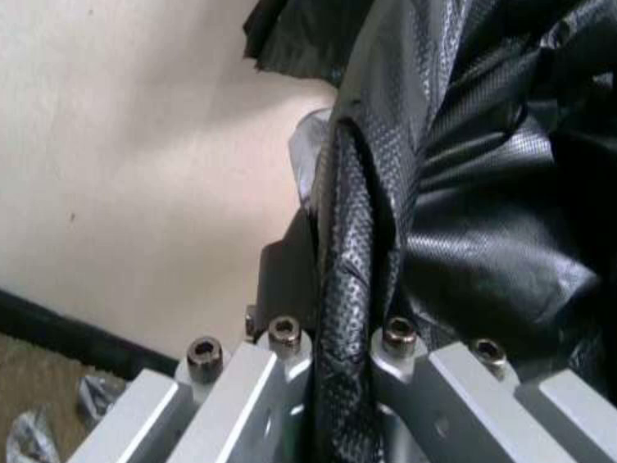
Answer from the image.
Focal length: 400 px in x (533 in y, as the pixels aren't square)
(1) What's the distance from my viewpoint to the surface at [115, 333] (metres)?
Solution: 0.458 metres
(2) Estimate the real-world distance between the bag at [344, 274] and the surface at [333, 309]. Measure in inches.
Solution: 0.3 inches
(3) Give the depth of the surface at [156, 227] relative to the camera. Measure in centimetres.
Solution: 38.5 centimetres
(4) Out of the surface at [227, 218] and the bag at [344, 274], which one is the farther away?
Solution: The surface at [227, 218]
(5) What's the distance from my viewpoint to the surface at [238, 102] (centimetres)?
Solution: 32.7 centimetres
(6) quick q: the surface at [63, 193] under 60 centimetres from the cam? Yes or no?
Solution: Yes
